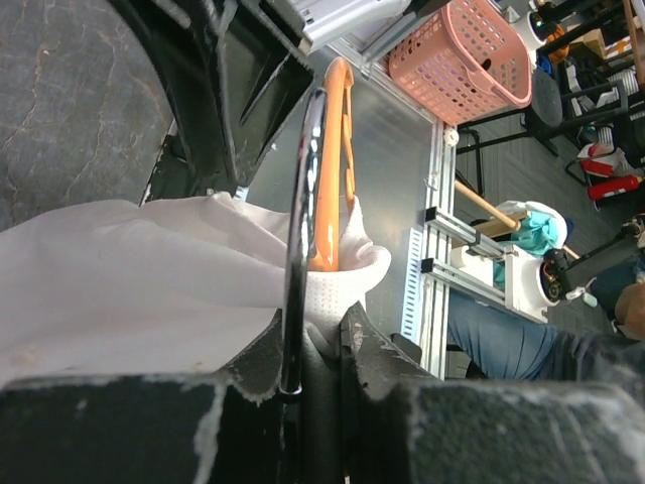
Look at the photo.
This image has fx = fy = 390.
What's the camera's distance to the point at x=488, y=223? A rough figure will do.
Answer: about 1578 mm
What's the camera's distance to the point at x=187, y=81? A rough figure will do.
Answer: about 239 mm
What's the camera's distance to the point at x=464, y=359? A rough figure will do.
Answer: about 1115 mm
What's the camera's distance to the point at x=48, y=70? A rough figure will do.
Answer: about 455 mm
